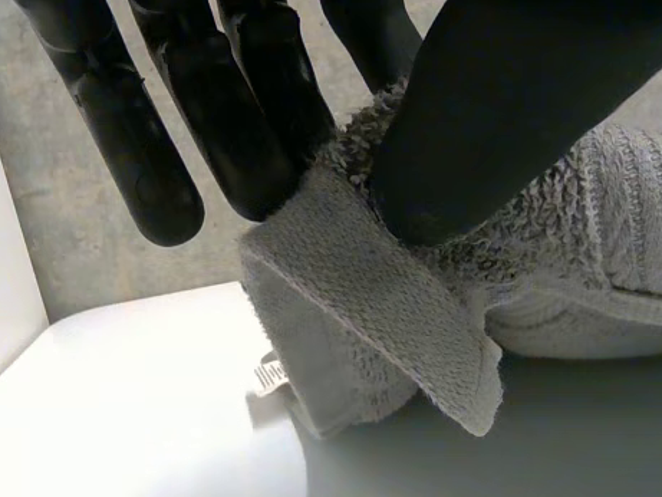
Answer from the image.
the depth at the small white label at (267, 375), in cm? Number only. 39.2
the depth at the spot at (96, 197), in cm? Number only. 60.5
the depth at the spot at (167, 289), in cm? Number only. 63.8
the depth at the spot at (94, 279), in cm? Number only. 62.7
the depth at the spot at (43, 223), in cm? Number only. 60.6
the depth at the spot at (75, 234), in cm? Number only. 61.2
